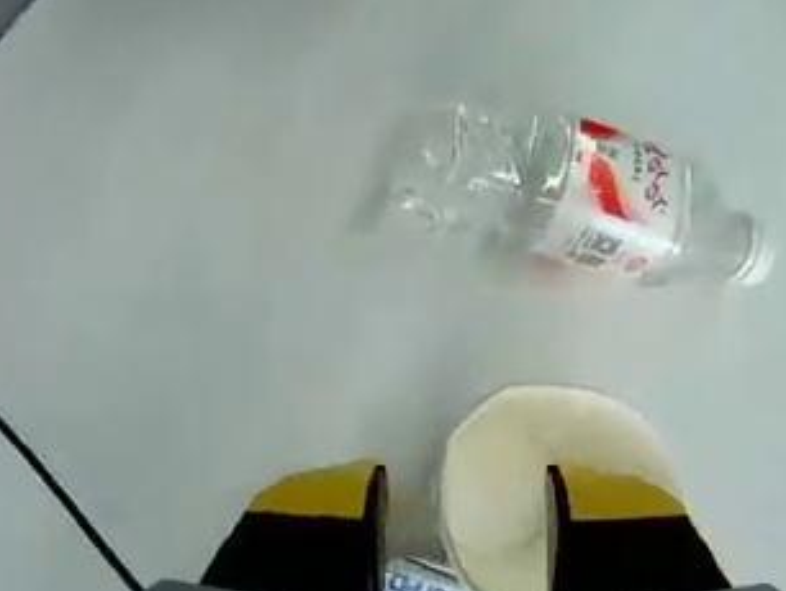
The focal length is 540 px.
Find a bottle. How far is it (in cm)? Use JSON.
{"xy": [556, 188], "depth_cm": 19.4}
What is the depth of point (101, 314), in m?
0.190
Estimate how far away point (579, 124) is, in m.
0.205
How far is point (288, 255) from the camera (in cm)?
21.7
